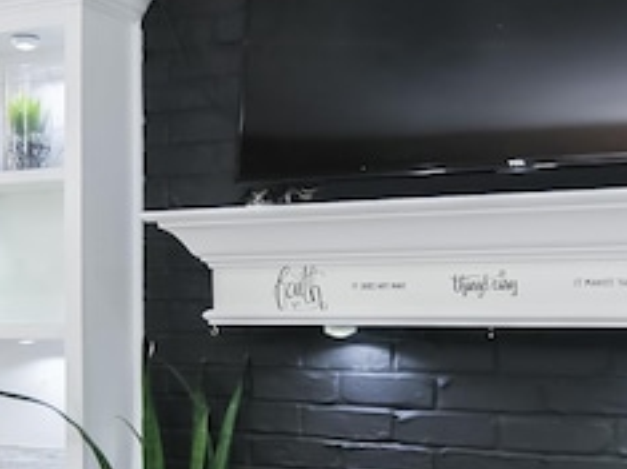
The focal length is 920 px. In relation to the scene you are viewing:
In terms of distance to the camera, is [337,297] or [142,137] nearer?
[337,297]

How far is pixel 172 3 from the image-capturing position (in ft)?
7.54

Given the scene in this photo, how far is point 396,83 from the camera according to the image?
1.96 metres

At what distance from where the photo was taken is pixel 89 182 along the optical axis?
2121mm

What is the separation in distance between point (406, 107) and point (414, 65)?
0.09 m

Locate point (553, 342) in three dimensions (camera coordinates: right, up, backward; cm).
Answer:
(49, -22, -188)

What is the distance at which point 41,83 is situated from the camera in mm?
2392

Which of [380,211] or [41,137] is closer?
[380,211]

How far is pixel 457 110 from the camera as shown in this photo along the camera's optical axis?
1901 millimetres

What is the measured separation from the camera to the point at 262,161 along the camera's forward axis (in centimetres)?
207

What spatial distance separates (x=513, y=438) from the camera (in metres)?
1.89

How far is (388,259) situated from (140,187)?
763 mm

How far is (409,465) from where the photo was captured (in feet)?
6.50

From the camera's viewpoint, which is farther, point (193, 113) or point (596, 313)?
point (193, 113)

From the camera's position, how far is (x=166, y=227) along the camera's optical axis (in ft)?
6.36

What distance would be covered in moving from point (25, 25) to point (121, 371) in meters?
0.84

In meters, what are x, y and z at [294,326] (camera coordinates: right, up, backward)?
(-0.04, -0.21, -2.05)

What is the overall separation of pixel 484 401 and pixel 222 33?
1.05 meters

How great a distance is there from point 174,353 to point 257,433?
0.93ft

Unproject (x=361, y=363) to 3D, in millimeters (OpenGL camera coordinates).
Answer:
(106, -290, -2034)

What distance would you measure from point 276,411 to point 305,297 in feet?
1.17
